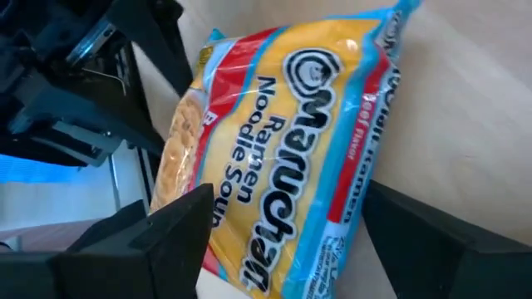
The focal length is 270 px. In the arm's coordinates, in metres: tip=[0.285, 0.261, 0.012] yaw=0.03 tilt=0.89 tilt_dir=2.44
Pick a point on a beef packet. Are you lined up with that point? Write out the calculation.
Beef packet: pixel (282, 158)
Spot straight below the gripper: (292, 196)
Offset right in the picture: about 0.009 m (measured parallel to the ground, though from here the point appears left of the landing spot)
Offset up in the picture: about 0.013 m
Picture right, in the arm's axes = (cos(yaw), sin(yaw)) = (cos(0.03), sin(0.03)) = (1.000, 0.030)
Picture up, in the arm's axes = (-sin(yaw), cos(yaw)) = (-0.030, 1.000)
Move = offset right * picture right + offset up * picture up = 0.009 * (1.000, 0.030) + 0.013 * (-0.030, 1.000) = (0.009, 0.013) m
Goal = tip + move = (0.285, 0.261) + (0.009, 0.013) = (0.294, 0.274) m
Distance to move = sqrt(0.009^2 + 0.013^2) = 0.016 m
Lined up (within 0.02 m)? 0.016 < 0.02, so yes
